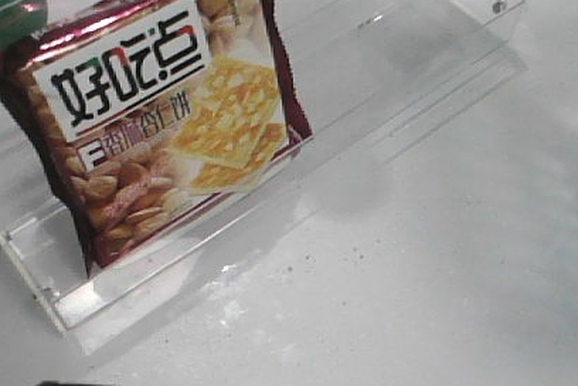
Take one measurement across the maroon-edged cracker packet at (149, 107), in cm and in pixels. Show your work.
True size ≈ 13.6 cm
Edges: (43, 164), (280, 39)
Size in the image = sqrt((280 - 43)^2 + (164 - 39)^2) = 268 px
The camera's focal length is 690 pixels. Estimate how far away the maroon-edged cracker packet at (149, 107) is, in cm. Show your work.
Depth = focal length * true size / size in the image = 690 * 13.6 / 268 = 35.0 cm
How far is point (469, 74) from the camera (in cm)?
45.9
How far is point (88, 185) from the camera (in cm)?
32.9
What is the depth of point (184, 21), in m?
0.317
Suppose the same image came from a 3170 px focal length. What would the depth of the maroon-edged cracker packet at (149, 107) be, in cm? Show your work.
Depth = focal length * true size / size in the image = 3170 * 13.6 / 268 = 160.9 cm
